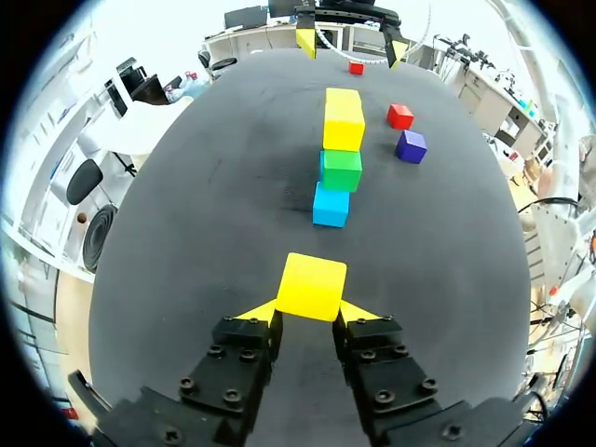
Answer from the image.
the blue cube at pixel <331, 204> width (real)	30 mm.
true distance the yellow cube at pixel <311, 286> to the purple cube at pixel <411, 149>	216 mm.
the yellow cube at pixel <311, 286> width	31 mm.
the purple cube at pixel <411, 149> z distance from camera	210 mm.
